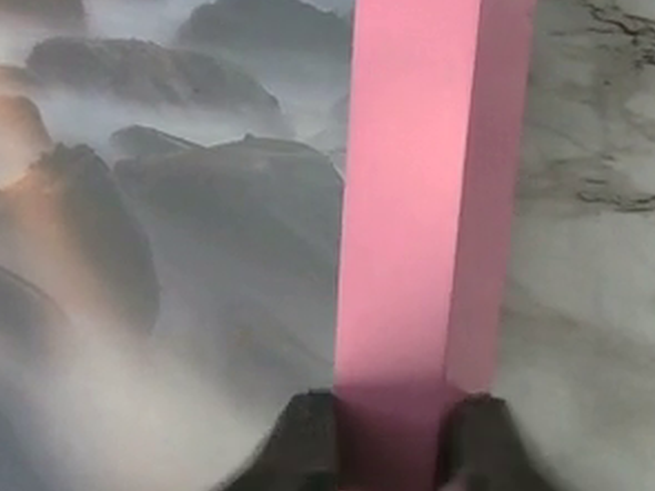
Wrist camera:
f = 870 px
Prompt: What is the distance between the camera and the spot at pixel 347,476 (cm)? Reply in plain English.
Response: The spot at pixel 347,476 appears at a camera distance of 14.1 cm.

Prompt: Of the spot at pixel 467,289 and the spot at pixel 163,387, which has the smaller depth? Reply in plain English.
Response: Depth-wise, of the spot at pixel 467,289 and the spot at pixel 163,387, the nearer is the spot at pixel 467,289.

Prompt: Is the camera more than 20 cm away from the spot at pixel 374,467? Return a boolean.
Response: false

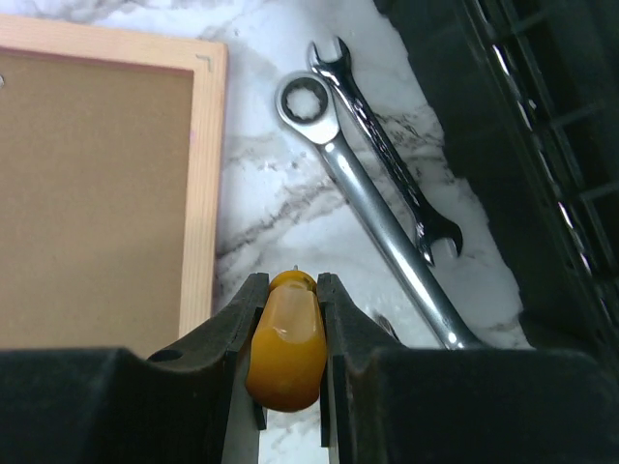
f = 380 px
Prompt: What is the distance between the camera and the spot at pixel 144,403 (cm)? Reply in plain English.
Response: The spot at pixel 144,403 appears at a camera distance of 3.1 cm.

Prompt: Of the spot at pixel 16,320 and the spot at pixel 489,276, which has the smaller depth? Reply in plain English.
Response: Depth-wise, of the spot at pixel 16,320 and the spot at pixel 489,276, the nearer is the spot at pixel 16,320.

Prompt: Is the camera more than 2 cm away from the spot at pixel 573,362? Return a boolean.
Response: true

